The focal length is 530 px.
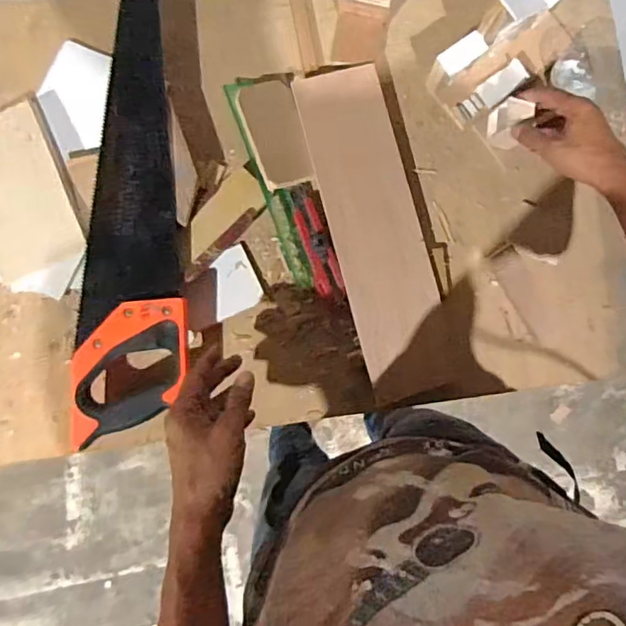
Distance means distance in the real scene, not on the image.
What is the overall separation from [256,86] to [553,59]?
379 millimetres

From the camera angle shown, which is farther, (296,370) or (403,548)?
(296,370)

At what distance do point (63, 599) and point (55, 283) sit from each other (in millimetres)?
1099

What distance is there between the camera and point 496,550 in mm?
300

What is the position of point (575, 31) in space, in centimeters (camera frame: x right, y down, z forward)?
(34.6, -37.2, 60.8)

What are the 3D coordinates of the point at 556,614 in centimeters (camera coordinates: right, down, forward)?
(10.8, 12.8, 23.7)

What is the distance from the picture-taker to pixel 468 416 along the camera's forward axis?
4.570 feet

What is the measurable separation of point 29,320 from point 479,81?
1.935 ft

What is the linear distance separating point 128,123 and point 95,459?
3.350 feet

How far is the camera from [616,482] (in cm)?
138.4

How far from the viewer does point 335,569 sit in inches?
14.27

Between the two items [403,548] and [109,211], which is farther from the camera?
[109,211]

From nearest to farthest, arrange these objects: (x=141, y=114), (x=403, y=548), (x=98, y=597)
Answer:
(x=403, y=548)
(x=141, y=114)
(x=98, y=597)

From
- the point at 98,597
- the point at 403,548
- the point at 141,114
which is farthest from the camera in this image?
the point at 98,597

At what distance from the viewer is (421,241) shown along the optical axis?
23.65 inches

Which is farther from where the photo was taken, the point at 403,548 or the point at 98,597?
the point at 98,597

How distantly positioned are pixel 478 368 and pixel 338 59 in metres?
0.417

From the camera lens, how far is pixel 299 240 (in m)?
0.613

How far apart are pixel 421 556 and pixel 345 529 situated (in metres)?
0.078

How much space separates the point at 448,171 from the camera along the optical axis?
2.013ft

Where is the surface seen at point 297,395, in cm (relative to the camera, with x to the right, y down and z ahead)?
(-1.2, 8.6, 61.9)

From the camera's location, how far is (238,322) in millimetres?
619

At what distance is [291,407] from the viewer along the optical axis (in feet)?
2.025
